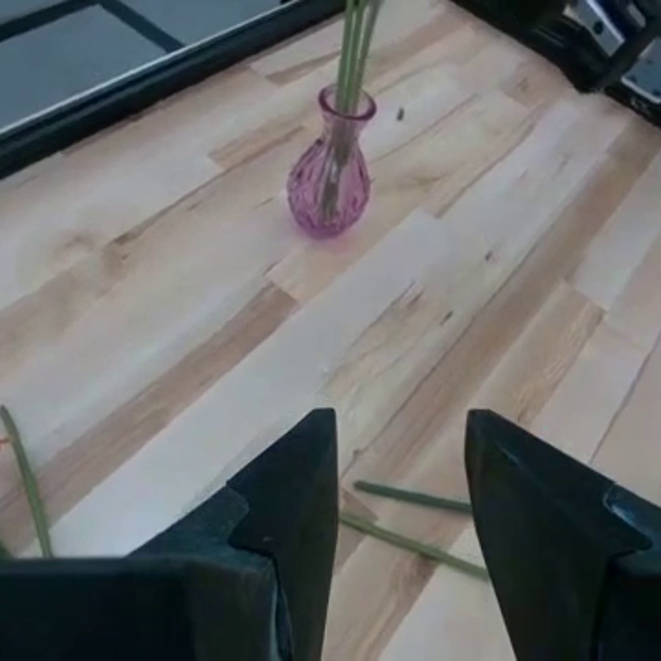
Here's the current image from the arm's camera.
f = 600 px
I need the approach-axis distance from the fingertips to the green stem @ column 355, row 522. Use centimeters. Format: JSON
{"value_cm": 19.4}
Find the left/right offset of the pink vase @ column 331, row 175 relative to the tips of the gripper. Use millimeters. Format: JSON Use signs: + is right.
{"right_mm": -23}
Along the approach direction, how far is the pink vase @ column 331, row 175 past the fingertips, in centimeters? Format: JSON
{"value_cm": 33.0}
